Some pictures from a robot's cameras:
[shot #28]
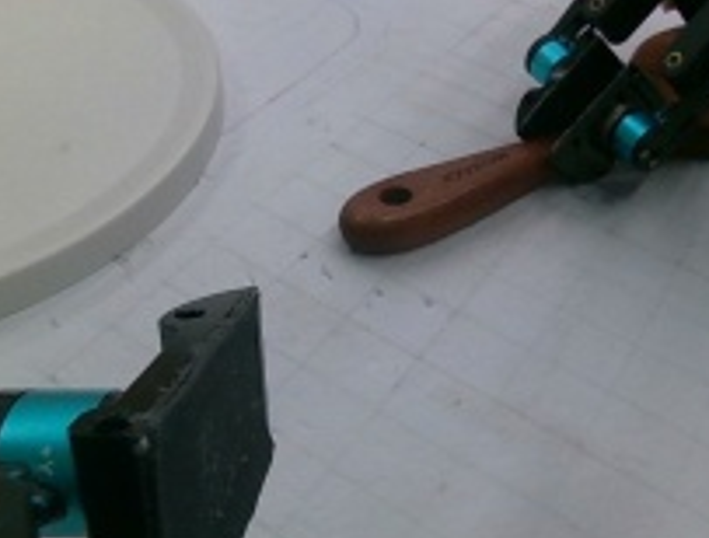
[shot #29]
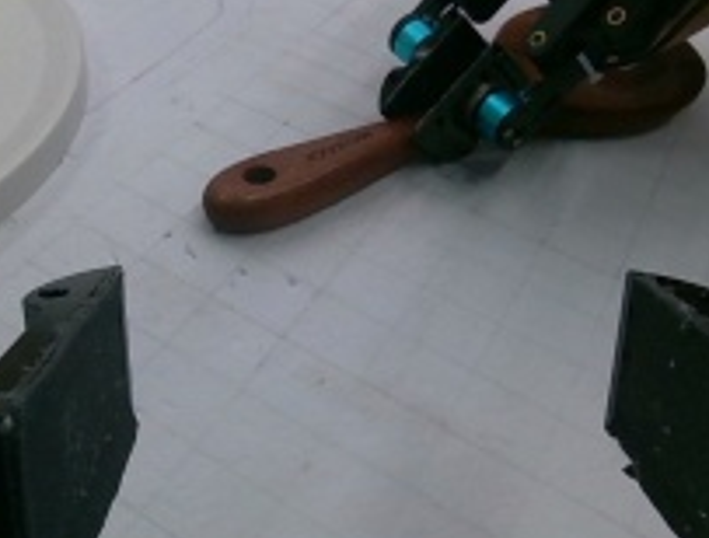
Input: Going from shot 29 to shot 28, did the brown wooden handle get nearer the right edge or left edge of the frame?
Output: right edge
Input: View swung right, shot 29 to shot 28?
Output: no
